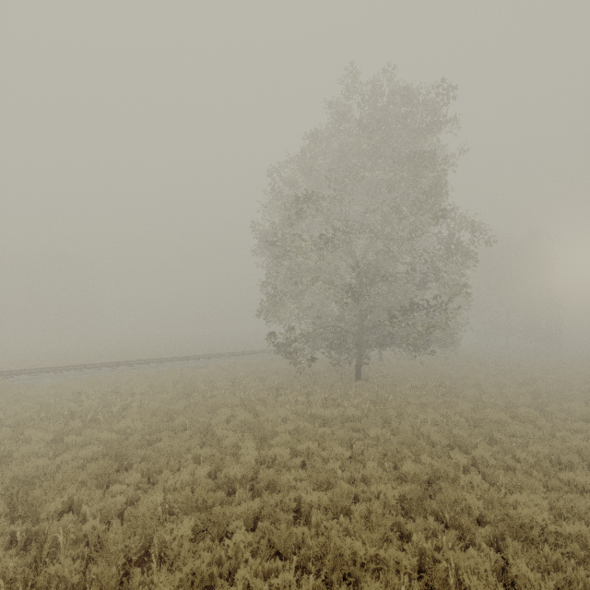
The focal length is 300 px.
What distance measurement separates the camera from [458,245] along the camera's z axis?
16188 mm

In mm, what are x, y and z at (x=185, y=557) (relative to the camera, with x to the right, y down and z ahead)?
(-1760, 4227, 4754)

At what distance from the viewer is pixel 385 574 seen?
4.52m

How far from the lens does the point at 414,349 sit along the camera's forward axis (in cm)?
1958

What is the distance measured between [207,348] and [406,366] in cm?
2560

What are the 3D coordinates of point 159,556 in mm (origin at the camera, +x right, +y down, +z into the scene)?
(-2380, 4575, 5164)

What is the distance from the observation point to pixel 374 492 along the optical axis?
22.2 feet

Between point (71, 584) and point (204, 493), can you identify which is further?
point (204, 493)

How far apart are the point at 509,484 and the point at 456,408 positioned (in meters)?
5.73

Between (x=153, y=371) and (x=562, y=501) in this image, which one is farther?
(x=153, y=371)

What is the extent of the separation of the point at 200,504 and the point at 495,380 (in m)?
19.6

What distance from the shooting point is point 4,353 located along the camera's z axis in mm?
30797

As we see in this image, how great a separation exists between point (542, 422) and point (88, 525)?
1460cm

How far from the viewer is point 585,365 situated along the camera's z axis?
2862 cm

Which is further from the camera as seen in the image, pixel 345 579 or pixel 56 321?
pixel 56 321

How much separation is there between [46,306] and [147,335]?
24.3m

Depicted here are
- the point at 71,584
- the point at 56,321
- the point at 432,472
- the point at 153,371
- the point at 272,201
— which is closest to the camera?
the point at 71,584

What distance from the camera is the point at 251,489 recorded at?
292 inches

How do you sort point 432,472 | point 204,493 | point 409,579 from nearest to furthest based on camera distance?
point 409,579, point 204,493, point 432,472
